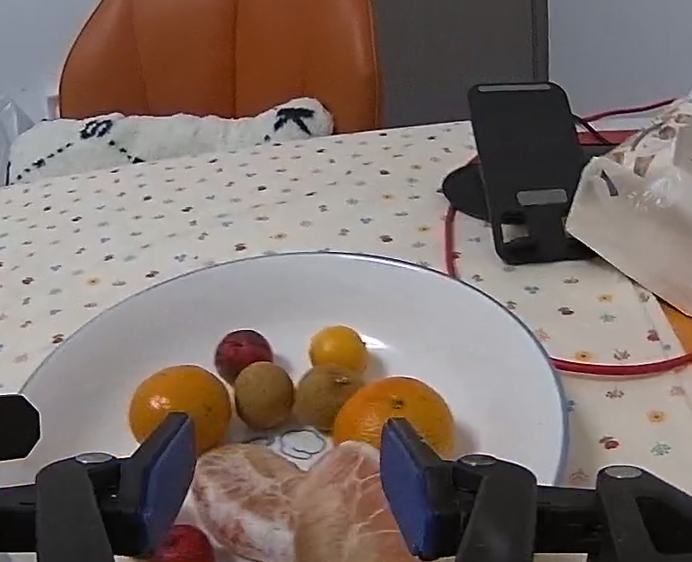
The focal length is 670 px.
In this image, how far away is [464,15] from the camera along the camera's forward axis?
64.93 inches

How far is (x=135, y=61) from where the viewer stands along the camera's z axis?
2.769 feet

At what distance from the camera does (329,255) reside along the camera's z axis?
30.6 centimetres

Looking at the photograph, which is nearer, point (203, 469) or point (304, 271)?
point (203, 469)

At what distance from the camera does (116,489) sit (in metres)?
0.10

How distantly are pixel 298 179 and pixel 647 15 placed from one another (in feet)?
3.26

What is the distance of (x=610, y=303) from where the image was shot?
1.032 ft

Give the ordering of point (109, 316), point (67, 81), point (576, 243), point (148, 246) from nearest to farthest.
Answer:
point (109, 316) → point (576, 243) → point (148, 246) → point (67, 81)

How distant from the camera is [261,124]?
736mm

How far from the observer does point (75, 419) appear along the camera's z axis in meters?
0.25

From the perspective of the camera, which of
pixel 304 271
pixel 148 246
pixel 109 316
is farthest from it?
pixel 148 246

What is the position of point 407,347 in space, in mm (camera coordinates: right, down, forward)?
(26, 28, 282)

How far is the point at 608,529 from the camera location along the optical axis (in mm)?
78

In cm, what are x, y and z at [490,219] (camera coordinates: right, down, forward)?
(8.1, -3.4, 36.5)

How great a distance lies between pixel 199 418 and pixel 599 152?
0.29 meters

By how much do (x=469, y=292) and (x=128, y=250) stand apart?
23.8cm

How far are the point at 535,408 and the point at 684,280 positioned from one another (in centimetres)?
13.6

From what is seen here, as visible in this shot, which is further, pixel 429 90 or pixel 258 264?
pixel 429 90

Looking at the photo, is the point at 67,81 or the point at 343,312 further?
the point at 67,81

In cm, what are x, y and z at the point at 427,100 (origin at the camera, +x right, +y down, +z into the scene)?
(22.6, -48.9, 177.3)

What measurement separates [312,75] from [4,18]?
1.27m

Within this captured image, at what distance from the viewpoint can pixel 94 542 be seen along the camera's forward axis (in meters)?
0.07

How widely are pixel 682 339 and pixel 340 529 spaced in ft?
0.67
